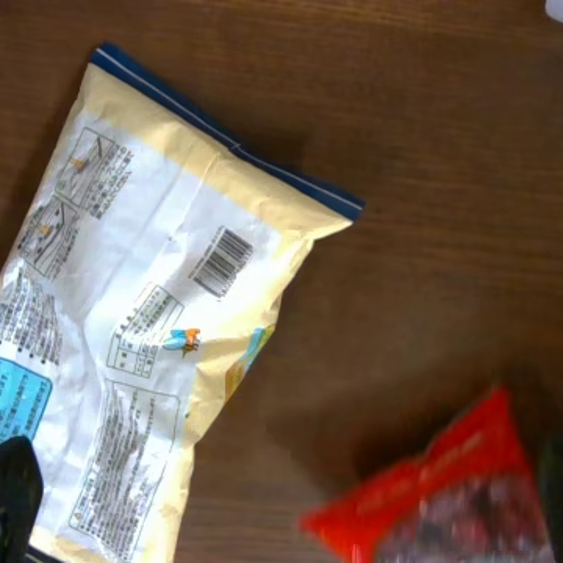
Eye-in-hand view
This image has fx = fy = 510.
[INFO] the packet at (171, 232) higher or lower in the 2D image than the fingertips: higher
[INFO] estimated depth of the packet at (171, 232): 0.206 meters
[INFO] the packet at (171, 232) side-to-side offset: 0.049 meters to the left
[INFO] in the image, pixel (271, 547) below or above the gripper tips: below
